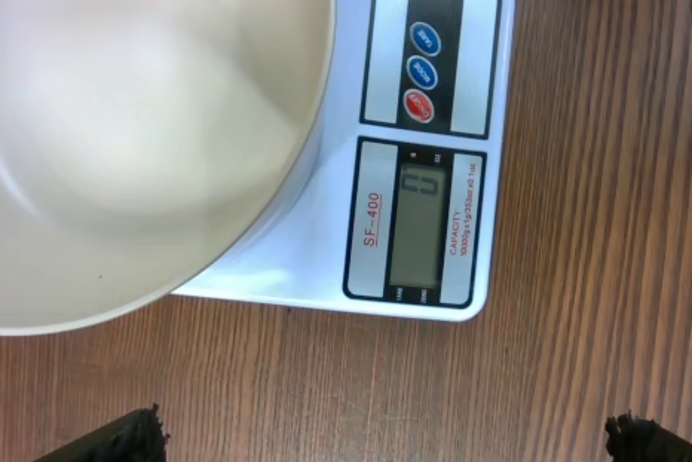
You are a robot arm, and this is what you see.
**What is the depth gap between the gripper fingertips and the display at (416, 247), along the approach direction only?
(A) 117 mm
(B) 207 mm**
(A)

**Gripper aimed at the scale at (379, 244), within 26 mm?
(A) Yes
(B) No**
(A)

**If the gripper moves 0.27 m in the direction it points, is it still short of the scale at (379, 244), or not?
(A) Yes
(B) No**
(B)

